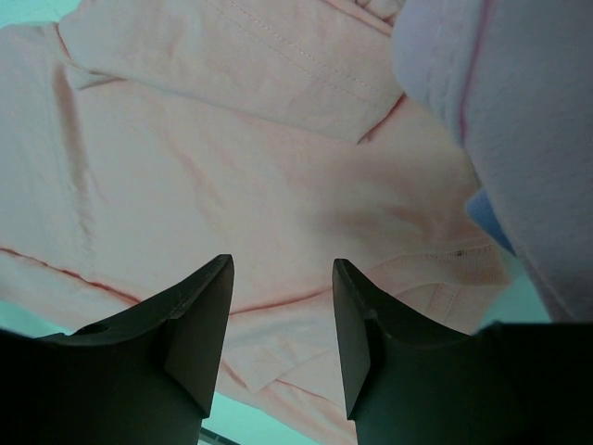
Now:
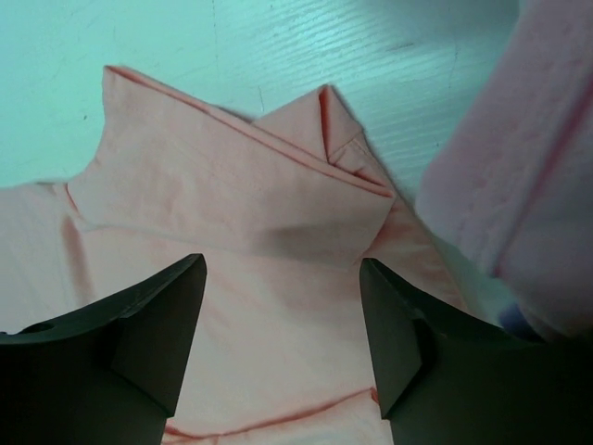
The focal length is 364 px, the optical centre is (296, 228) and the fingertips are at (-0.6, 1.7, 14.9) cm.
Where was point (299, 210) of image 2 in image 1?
[315, 60]
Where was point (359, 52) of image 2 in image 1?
out of view
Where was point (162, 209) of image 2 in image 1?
[162, 55]
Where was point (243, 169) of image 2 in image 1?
[257, 6]
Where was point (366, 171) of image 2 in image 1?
[397, 18]
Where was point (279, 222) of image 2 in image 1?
[291, 75]
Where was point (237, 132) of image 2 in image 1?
out of view
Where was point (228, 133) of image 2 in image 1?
out of view
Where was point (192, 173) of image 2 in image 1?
[198, 11]
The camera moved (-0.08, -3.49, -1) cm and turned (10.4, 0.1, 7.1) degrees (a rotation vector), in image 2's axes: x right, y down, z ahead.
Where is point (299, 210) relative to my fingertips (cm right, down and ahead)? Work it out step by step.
Same point in image 1: (315, 60)
Lens distortion: small
Corrected for the turn = (315, 60) rotated by (-10.4, -0.1, -7.1) degrees = (298, 134)
Disparity in y = 134 − 210 = -76 px
Pixels from centre = 134 − 228 = -94 px
Depth = (focal length × move down − pixels from centre × move ahead) ÷ disparity = (364 × (-3.49) − (-94) × (-1)) ÷ (-76) = (-1270.36 − 94) ÷ (-76) = -1364.36 ÷ (-76) = 18.0 cm
Right of the camera = (x − centre x) × depth ÷ focal length = (299 − 296) × 18.0 ÷ 364 = 0.1 cm
Down from the camera = (y − centre y) × depth ÷ focal length = (210 − 228) × 18.0 ÷ 364 = -0.9 cm
Offset = (right, down, depth) − fingertips = (0.1, -0.9, 18.0) − (-0.6, 1.7, 14.9) = (0.7, -2.6, 3.1) cm
Between the fingers? no
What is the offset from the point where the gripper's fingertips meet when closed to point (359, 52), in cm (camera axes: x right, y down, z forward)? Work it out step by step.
Same point in image 1: out of view, so can't triangulate
Estimated depth ≈ 15.4 cm
Right of the camera = (x − centre x) × depth ÷ focal length = (359 − 296) × 15.4 ÷ 364 = 2.7 cm
Down from the camera = (y − centre y) × depth ÷ focal length = (52 − 228) × 15.4 ÷ 364 = -7.4 cm
Offset = (right, down, depth) − fingertips = (2.7, -7.4, 15.4) − (-0.6, 1.7, 14.9) = (3.3, -9.1, 0.5) cm
Between the fingers? no
